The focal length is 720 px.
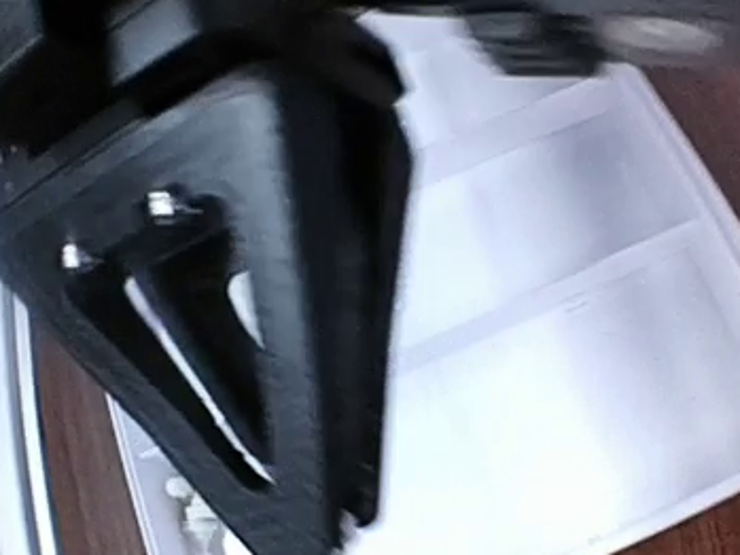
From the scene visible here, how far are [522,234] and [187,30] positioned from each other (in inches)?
9.89

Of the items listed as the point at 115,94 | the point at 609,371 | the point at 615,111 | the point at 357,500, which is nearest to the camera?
the point at 115,94

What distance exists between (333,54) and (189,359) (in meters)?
0.060

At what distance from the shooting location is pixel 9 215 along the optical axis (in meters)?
0.115

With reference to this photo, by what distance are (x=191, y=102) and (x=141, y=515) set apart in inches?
9.03

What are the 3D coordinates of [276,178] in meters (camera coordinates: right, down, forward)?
(-0.013, -0.013, 0.097)

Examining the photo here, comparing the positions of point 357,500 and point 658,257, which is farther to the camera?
point 658,257

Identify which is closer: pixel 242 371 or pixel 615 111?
pixel 242 371

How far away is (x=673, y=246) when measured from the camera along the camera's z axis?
11.95 inches

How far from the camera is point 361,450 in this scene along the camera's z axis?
123 millimetres

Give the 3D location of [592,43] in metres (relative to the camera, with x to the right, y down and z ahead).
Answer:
(0.033, -0.035, 0.101)

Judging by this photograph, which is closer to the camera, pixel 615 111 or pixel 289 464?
pixel 289 464

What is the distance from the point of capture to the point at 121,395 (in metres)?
0.117

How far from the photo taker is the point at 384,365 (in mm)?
127

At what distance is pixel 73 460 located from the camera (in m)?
0.338

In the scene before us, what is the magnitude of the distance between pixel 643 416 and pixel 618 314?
0.150ft

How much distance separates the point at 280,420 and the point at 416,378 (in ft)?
0.676

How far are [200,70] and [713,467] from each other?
0.855ft

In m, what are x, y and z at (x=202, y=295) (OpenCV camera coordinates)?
(-0.032, 0.003, 0.135)

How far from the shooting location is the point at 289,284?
102 mm

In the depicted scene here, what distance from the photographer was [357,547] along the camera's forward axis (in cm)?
29.0

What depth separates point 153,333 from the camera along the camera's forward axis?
122 millimetres

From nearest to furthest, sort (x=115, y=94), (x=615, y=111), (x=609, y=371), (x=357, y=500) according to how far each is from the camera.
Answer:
1. (x=115, y=94)
2. (x=357, y=500)
3. (x=609, y=371)
4. (x=615, y=111)
